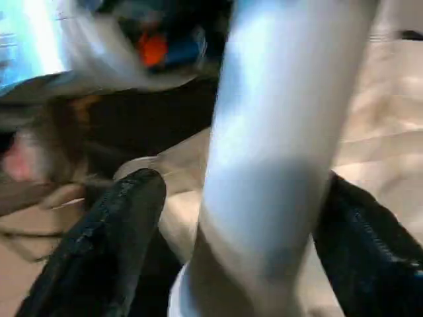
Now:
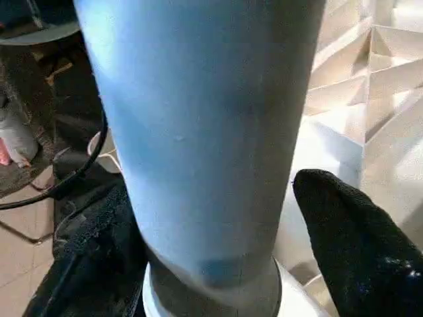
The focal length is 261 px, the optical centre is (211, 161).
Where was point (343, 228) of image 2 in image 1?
on the gripper
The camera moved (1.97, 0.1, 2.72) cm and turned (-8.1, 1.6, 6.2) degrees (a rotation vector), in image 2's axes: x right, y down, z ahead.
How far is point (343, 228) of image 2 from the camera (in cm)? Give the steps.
Match in image 1: it moves with the camera, so can't triangulate
Depth ≈ 7.0 cm
